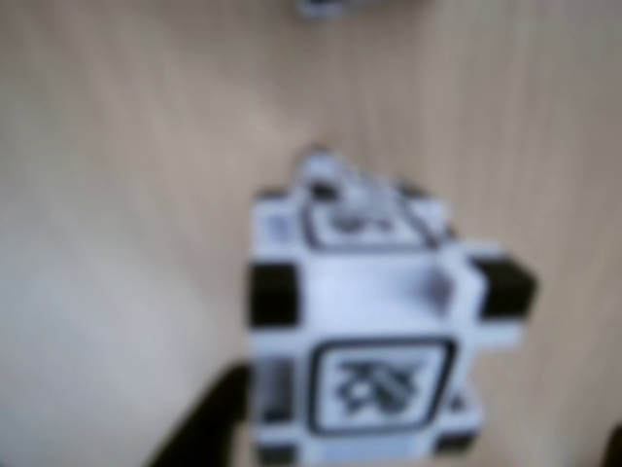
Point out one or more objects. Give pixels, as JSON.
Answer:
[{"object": "top cube", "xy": [369, 340]}]

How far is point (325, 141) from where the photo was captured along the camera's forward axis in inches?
4.61

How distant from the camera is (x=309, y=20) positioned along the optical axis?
97mm
